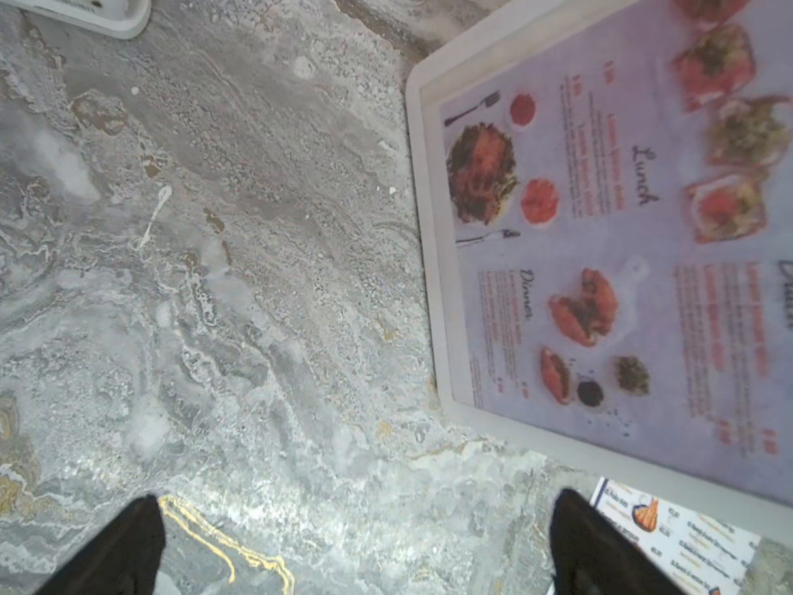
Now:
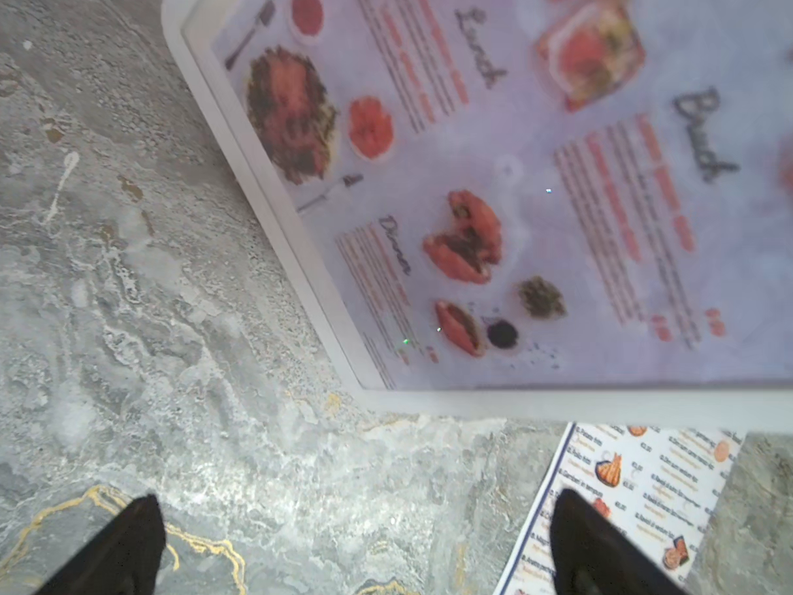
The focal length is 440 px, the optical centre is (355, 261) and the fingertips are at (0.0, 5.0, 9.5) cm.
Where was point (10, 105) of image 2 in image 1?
[116, 143]
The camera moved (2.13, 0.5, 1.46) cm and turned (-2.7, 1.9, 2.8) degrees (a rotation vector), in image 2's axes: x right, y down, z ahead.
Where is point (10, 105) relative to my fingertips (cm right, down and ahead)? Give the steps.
Match in image 1: (116, 143)
Lens distortion: small
With the camera's turn undone = (116, 143) rotated by (2.7, -1.9, -2.8) degrees = (87, 131)
Disparity in x = 87 - 10 = 77 px
Pixels from centre = 87 - 355 = -268 px
Depth = (focal length * move right - pixels from centre * move ahead) / disparity = (440 * 2.13 - (-268) * 1.46) / 77 = (937.2 - (-391.28)) / 77 = 1328.48 / 77 = 17.3 cm
Right of the camera ≈ -13.5 cm
Down from the camera ≈ -5.8 cm
Offset = (right, down, depth) - fingertips = (-13.5, -5.8, 17.3) - (0.0, 5.0, 9.5) = (-13.5, -10.8, 7.8) cm
Between the fingers? no
